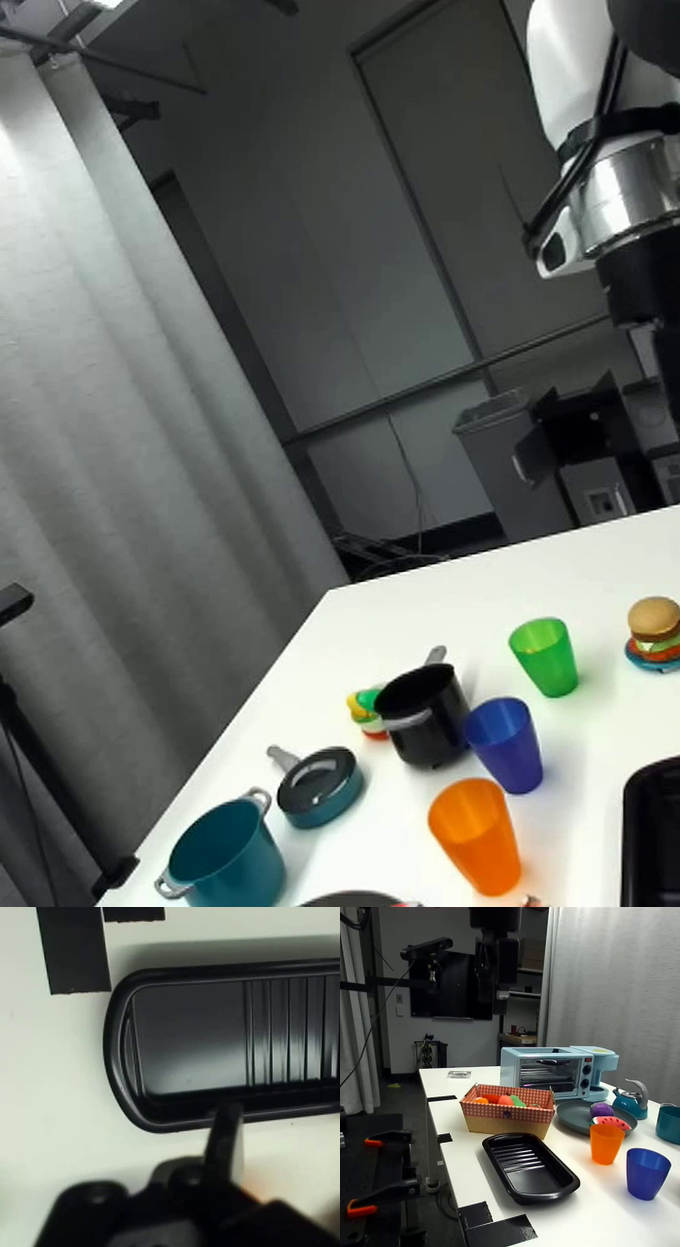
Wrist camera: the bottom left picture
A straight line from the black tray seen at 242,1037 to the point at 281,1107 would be 3.0 inches long.
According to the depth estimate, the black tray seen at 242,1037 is 20.0 inches from the camera.
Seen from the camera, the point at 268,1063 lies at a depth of 20.5 inches.
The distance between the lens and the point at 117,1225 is 4.2 inches.
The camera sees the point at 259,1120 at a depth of 20.3 inches.
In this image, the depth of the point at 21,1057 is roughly 20.1 inches.
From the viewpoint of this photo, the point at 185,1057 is 20.3 inches away.
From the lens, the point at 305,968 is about 18.0 inches away.
